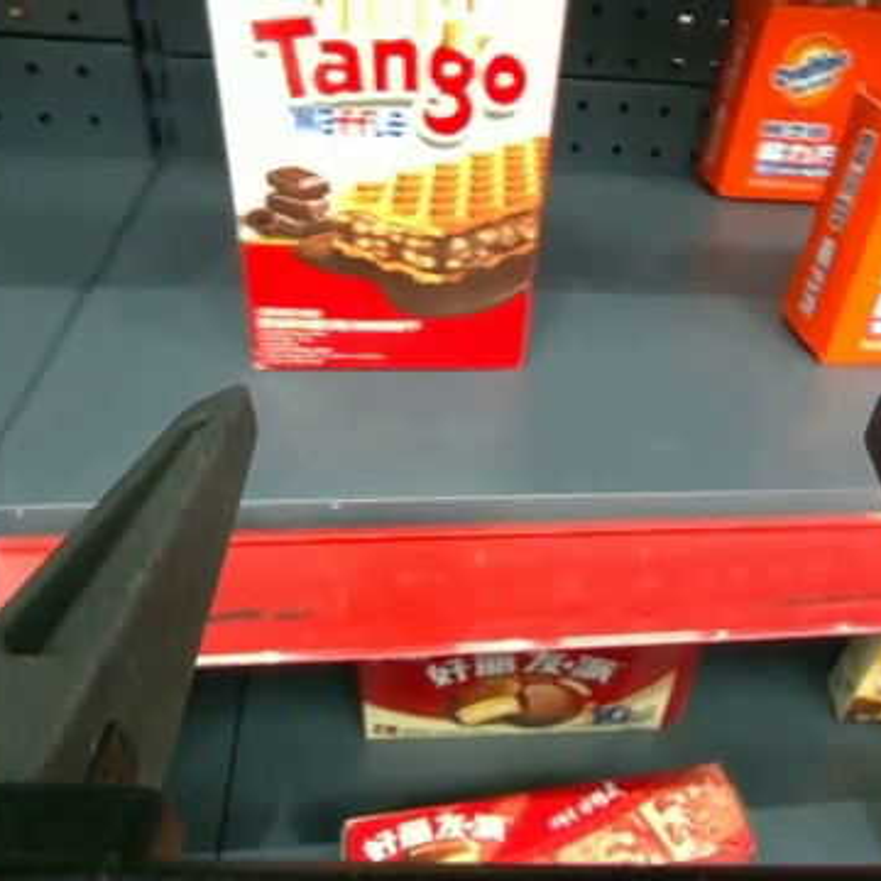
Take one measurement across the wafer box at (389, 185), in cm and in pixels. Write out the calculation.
Actual span ≈ 10.6 cm
Endpoints: (233, 185), (544, 185)
Span in pixels = 544 - 233 = 311 px
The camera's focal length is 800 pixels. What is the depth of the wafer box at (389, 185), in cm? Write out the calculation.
Distance from the camera = focal length × actual span / span in pixels = 800 × 10.6 / 311 = 27.3 cm
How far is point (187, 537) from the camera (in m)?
0.096
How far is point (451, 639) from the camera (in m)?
0.259
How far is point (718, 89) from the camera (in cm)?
49.8
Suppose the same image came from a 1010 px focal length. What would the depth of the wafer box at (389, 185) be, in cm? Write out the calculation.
Distance from the camera = focal length × actual span / span in pixels = 1010 × 10.6 / 311 = 34.4 cm
